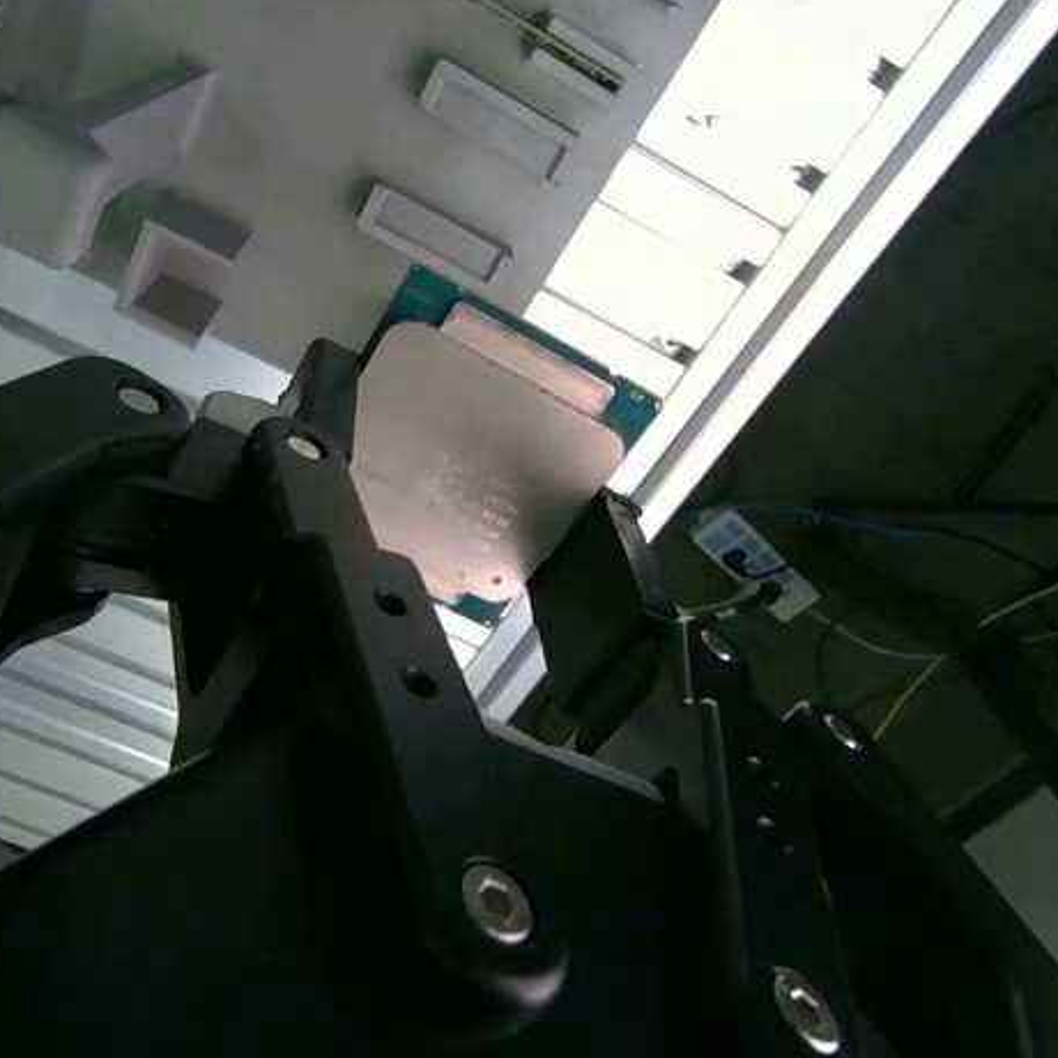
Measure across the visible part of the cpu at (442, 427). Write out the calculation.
True size ≈ 4.3 cm
Endpoints: (363, 365), (569, 526)
Size in the image = √((569 − 363)² + (526 − 365)²) = 261 px
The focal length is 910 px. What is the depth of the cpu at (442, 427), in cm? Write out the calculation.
Depth = focal length × true size ÷ size in the image = 910 × 4.3 ÷ 261 = 15.0 cm
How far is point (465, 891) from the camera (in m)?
0.061
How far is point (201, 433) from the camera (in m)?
0.114
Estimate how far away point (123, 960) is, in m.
0.055
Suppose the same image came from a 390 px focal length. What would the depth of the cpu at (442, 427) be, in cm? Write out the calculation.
Depth = focal length × true size ÷ size in the image = 390 × 4.3 ÷ 261 = 6.4 cm
